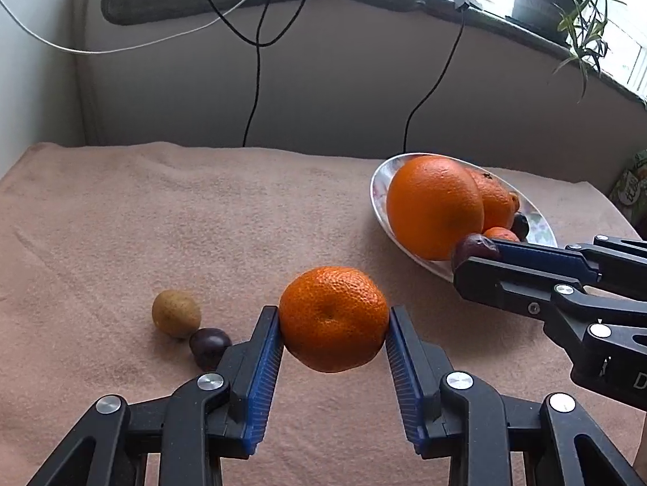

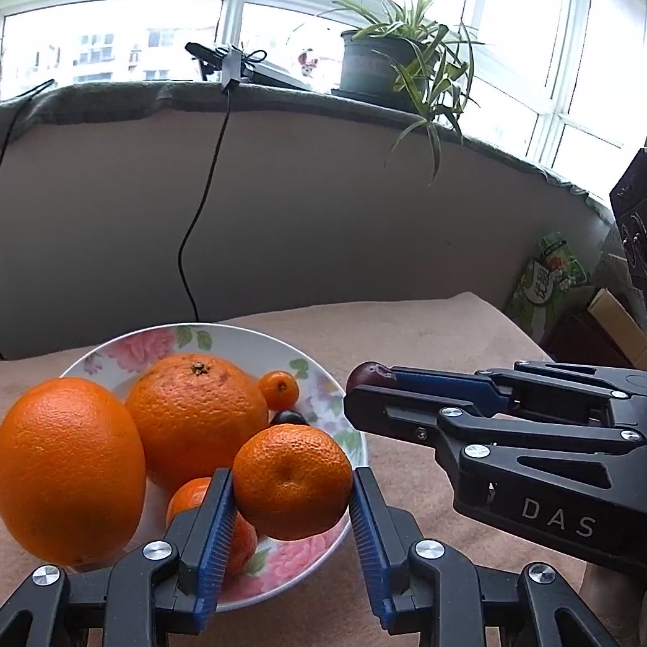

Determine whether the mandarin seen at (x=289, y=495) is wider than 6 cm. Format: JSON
{"result": false}
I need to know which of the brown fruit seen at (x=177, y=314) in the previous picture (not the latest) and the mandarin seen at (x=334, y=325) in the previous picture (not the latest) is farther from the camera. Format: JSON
{"result": "brown fruit"}
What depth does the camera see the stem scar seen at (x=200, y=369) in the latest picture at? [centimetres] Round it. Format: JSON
{"result_cm": 17}
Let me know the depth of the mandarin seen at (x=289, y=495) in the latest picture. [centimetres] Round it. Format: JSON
{"result_cm": 10}
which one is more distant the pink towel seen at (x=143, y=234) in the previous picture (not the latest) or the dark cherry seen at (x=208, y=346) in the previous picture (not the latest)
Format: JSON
{"result": "pink towel"}
